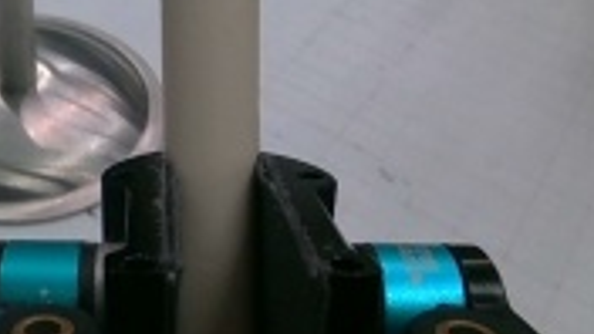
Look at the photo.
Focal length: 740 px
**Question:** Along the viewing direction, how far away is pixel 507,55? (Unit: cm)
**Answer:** About 46.7 centimetres.

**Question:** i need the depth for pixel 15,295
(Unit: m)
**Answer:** The depth is 0.076 metres.

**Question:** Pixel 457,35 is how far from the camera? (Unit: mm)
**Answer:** I'd say 471 millimetres.

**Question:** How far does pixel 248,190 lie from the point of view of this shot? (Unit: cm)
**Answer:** I'd say 10.6 centimetres.

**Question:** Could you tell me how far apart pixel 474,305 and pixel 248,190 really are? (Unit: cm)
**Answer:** That's roughly 3.6 centimetres.

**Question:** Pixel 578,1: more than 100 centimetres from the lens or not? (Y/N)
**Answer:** N

